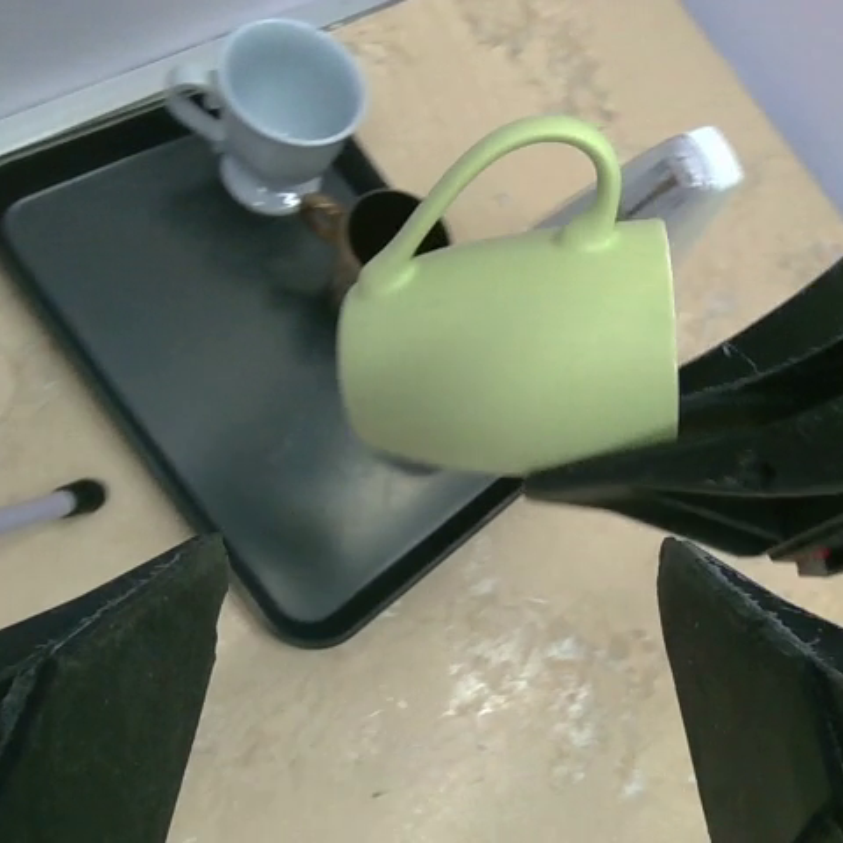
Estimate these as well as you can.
Prompt: Estimate from the photo: is the brown mug at (x=359, y=229) more than 70 cm from the gripper's fingertips in a straight line?
Response: nope

Prompt: Measured from the gripper's fingertips, which is closer: the light green mug at (x=510, y=332) or the white mug at (x=281, y=83)?
Response: light green mug

